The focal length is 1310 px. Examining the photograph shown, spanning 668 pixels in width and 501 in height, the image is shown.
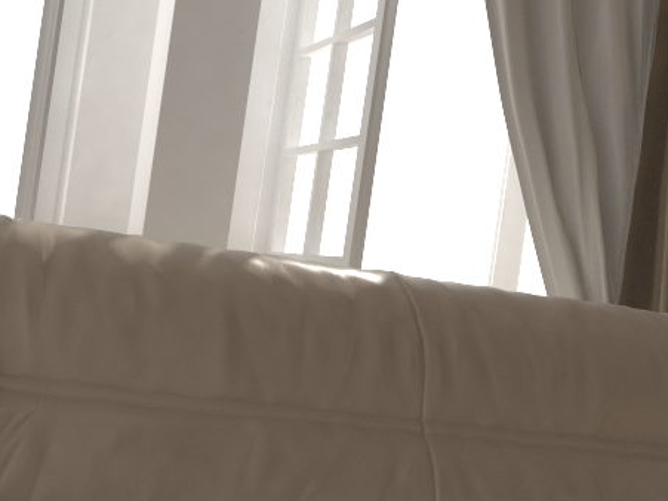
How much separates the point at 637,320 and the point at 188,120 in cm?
122

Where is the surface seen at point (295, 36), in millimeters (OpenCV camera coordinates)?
(-105, -587, 3627)

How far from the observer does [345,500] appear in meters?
1.89

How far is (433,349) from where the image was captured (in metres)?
2.07

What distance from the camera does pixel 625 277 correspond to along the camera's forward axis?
2.95 m

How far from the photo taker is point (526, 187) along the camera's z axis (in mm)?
2977

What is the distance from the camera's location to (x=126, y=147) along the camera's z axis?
3.37 metres

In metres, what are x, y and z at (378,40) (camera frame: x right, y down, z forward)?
(0.10, -0.47, 2.98)

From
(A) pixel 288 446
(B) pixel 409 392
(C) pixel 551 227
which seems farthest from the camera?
(C) pixel 551 227

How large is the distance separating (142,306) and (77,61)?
1.67 metres

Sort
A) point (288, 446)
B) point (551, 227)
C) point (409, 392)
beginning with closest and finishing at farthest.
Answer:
point (288, 446) → point (409, 392) → point (551, 227)

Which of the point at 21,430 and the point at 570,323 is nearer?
the point at 21,430

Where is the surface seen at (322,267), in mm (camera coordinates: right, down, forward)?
(-19, 28, 2164)

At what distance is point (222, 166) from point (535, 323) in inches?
43.8

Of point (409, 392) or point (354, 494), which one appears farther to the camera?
point (409, 392)

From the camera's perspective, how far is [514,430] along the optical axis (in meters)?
2.07

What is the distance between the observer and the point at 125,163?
337 centimetres

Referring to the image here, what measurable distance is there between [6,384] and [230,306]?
13.7 inches

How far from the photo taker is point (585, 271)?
9.86 ft

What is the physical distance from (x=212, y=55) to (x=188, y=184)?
30 centimetres

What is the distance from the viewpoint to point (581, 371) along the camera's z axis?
2.15 meters

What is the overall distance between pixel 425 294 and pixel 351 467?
38cm
